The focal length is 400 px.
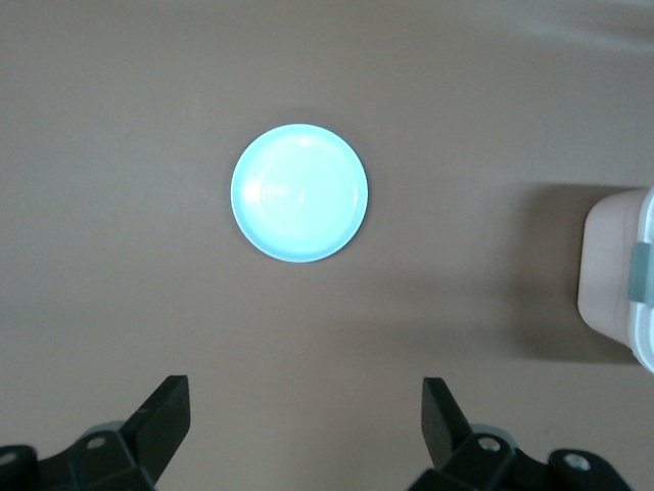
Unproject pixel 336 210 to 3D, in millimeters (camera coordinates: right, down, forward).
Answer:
(9, -55, 549)

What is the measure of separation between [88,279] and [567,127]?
0.712 meters

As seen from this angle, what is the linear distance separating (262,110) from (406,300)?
33.4 centimetres

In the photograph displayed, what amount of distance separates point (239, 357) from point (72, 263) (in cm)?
27.1

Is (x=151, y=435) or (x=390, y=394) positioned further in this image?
(x=390, y=394)

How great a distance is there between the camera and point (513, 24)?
545 mm

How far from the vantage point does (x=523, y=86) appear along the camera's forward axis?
552 mm

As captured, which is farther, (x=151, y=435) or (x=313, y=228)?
(x=313, y=228)

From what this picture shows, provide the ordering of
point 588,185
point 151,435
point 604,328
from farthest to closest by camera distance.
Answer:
point 588,185 > point 604,328 > point 151,435

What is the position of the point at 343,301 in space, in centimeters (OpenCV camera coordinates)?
(1.9, 7.3, 56.6)

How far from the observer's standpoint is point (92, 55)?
1.762 ft

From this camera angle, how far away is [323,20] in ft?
1.771

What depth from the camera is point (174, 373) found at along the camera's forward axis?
56.8cm

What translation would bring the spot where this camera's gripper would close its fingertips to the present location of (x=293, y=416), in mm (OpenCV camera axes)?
(-43, 181, 411)

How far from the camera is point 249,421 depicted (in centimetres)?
57.5

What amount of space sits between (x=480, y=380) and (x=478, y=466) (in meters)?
0.535

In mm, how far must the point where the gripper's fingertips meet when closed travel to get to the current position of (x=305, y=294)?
401

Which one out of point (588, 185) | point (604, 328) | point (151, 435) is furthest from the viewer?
point (588, 185)

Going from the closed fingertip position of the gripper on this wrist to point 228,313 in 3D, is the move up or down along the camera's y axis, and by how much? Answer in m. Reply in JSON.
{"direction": "down", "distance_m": 0.028}

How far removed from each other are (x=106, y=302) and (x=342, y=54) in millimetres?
480

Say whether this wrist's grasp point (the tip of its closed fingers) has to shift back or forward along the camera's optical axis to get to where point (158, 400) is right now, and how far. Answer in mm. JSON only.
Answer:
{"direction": "back", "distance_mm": 36}

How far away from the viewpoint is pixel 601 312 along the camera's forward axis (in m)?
0.509

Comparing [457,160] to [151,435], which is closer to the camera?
[151,435]

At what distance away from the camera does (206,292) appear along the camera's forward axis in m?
0.561

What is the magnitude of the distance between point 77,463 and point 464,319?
542 mm

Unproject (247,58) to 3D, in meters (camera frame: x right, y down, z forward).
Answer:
(-0.113, -0.262, 0.541)

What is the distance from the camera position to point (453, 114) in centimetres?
55.2
